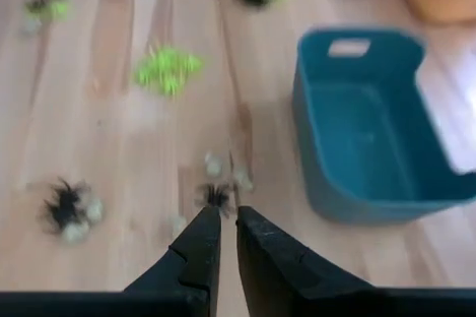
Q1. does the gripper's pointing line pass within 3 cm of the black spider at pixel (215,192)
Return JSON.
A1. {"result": false}

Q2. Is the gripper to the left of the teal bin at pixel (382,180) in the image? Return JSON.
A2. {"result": true}

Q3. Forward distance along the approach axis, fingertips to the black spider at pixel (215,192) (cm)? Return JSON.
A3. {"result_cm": 13.8}

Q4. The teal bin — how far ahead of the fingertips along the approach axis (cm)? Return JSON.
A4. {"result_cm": 14.4}

